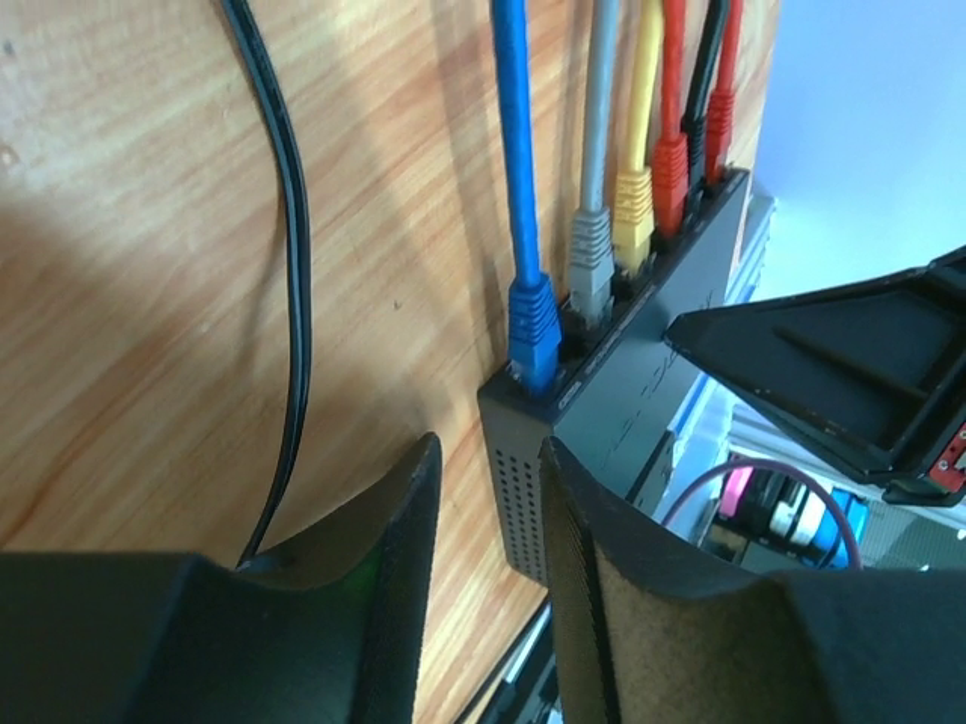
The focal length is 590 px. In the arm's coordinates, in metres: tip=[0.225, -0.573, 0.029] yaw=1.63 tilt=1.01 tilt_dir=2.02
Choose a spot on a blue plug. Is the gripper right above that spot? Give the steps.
Blue plug: at (532, 325)
Spot straight below the gripper: (443, 427)
Gap right in the image ~ 0.015 m
Gap up in the image ~ 0.028 m
Image right, in the arm's axes = (cos(yaw), sin(yaw)) = (cos(1.63), sin(1.63)) = (-0.059, 0.998)
Image up, in the arm's axes = (-sin(yaw), cos(yaw)) = (-0.998, -0.059)
Move = gap right * image right + gap up * image up = 0.015 * (-0.059, 0.998) + 0.028 * (-0.998, -0.059) = (-0.029, 0.013) m
Target = tip + move = (0.225, -0.573) + (-0.029, 0.013) = (0.196, -0.560) m
Distance to move = sqrt((-0.029)**2 + 0.013**2) = 0.032 m
Lined up (within 0.02 m)? 0.032 >= 0.02, so no
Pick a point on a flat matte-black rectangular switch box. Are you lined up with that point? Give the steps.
Flat matte-black rectangular switch box: at (518, 483)
Spot straight below the gripper: (443, 427)
Gap right in the image ~ 0.022 m
Gap up in the image ~ -0.031 m
Image right, in the arm's axes = (cos(yaw), sin(yaw)) = (cos(1.63), sin(1.63)) = (-0.059, 0.998)
Image up, in the arm's axes = (-sin(yaw), cos(yaw)) = (-0.998, -0.059)
Move = gap right * image right + gap up * image up = 0.022 * (-0.059, 0.998) + (-0.031) * (-0.998, -0.059) = (0.030, 0.024) m
Target = tip + move = (0.225, -0.573) + (0.030, 0.024) = (0.255, -0.549) m
Distance to move = sqrt(0.030**2 + 0.024**2) = 0.038 m
Lined up (within 0.02 m)? 0.038 >= 0.02, so no
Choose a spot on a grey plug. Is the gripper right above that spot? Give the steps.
Grey plug: at (593, 257)
Spot straight below the gripper: (443, 427)
Gap right in the image ~ 0.048 m
Gap up in the image ~ 0.036 m
Image right, in the arm's axes = (cos(yaw), sin(yaw)) = (cos(1.63), sin(1.63)) = (-0.059, 0.998)
Image up, in the arm's axes = (-sin(yaw), cos(yaw)) = (-0.998, -0.059)
Move = gap right * image right + gap up * image up = 0.048 * (-0.059, 0.998) + 0.036 * (-0.998, -0.059) = (-0.039, 0.046) m
Target = tip + move = (0.225, -0.573) + (-0.039, 0.046) = (0.186, -0.527) m
Distance to move = sqrt((-0.039)**2 + 0.046**2) = 0.060 m
Lined up (within 0.02 m)? 0.060 >= 0.02, so no
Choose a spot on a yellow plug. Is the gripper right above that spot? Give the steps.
Yellow plug: at (631, 198)
Spot straight below the gripper: (443, 427)
Gap right in the image ~ 0.075 m
Gap up in the image ~ 0.047 m
Image right, in the arm's axes = (cos(yaw), sin(yaw)) = (cos(1.63), sin(1.63)) = (-0.059, 0.998)
Image up, in the arm's axes = (-sin(yaw), cos(yaw)) = (-0.998, -0.059)
Move = gap right * image right + gap up * image up = 0.075 * (-0.059, 0.998) + 0.047 * (-0.998, -0.059) = (-0.051, 0.072) m
Target = tip + move = (0.225, -0.573) + (-0.051, 0.072) = (0.174, -0.501) m
Distance to move = sqrt((-0.051)**2 + 0.072**2) = 0.088 m
Lined up (within 0.02 m)? 0.088 >= 0.02, so no
